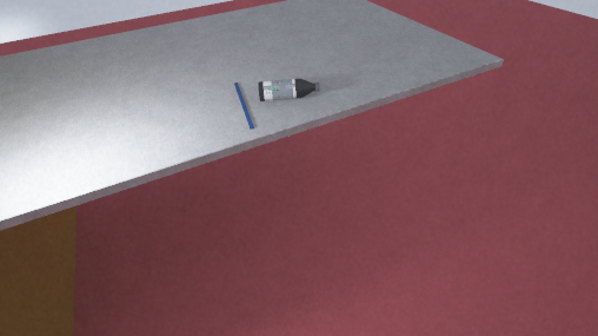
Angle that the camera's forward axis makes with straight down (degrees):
48
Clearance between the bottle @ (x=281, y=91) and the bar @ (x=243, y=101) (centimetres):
4.7
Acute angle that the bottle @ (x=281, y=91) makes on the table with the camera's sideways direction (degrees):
4
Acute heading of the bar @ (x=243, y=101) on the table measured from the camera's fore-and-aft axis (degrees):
15
